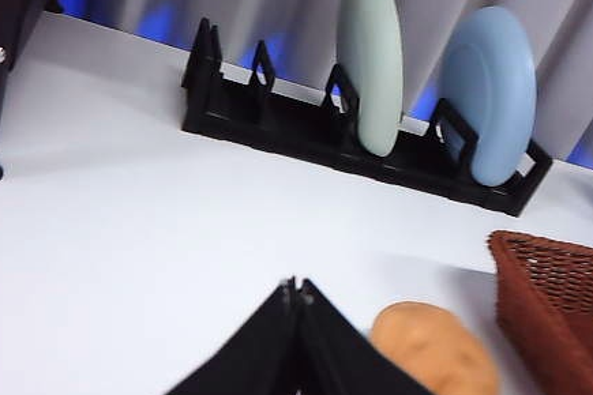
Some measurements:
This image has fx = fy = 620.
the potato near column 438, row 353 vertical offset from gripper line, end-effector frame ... Down 151 millimeters.
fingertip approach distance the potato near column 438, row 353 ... 185 millimeters.
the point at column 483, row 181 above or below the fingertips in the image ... Above.
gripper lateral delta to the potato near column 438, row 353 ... Right 82 millimeters.
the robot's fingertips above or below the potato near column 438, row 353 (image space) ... Above.
